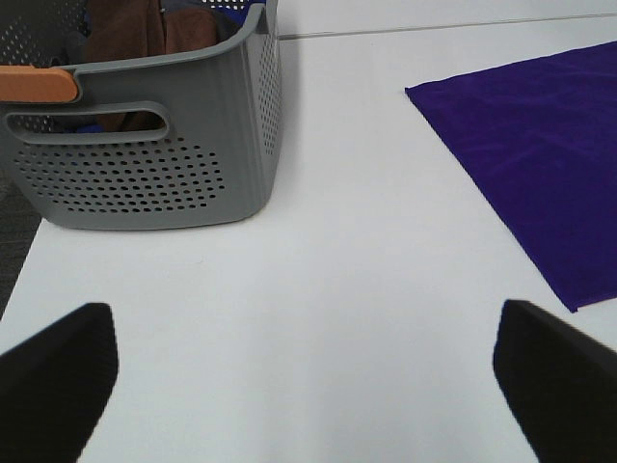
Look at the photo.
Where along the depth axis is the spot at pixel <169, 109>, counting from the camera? The depth is 35.0 cm.
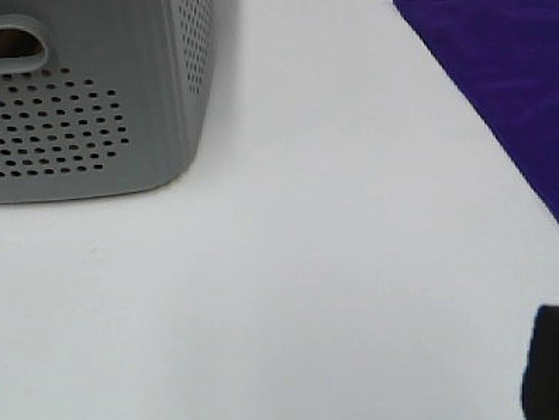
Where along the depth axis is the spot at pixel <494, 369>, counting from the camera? The depth is 38.7 cm.
